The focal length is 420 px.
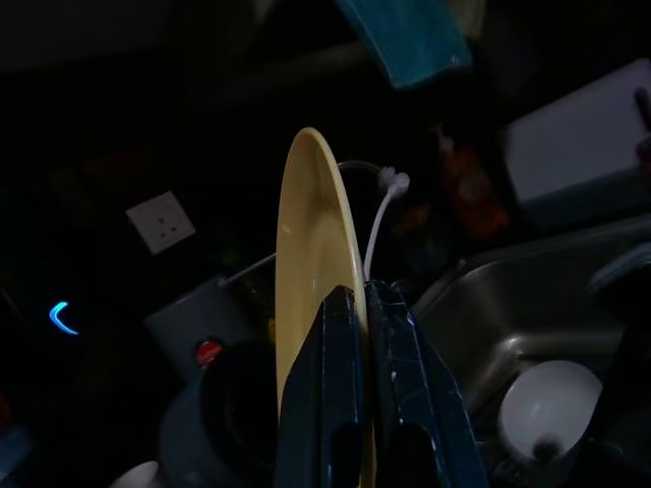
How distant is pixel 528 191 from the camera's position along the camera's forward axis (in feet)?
3.029

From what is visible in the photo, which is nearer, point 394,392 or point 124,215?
point 394,392

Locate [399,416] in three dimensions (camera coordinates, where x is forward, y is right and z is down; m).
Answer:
(0.065, 0.011, 0.028)

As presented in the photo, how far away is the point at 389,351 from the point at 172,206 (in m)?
0.686

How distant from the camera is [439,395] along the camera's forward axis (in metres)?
0.069

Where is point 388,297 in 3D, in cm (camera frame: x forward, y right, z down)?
(9.0, 1.3, 1.3)

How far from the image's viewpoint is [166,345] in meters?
0.569

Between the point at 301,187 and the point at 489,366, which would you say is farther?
the point at 489,366

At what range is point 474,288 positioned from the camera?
30.02 inches

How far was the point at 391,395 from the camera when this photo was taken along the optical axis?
0.226 ft

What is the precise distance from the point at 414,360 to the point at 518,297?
742 millimetres

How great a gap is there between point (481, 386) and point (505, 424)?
128 millimetres

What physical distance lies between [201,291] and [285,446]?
1.796ft

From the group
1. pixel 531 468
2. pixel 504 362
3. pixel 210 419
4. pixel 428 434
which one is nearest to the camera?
pixel 428 434

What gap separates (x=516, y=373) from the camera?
2.288 ft

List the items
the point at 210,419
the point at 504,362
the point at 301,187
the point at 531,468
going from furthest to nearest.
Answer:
the point at 504,362
the point at 531,468
the point at 210,419
the point at 301,187

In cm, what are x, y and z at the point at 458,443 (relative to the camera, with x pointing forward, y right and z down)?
(6.3, 2.0, 3.1)

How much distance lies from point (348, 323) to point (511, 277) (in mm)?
721

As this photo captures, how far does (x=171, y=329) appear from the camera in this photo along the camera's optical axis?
22.22 inches

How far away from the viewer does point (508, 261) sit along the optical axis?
2.353 ft

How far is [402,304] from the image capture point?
87 millimetres

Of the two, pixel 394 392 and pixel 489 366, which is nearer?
pixel 394 392
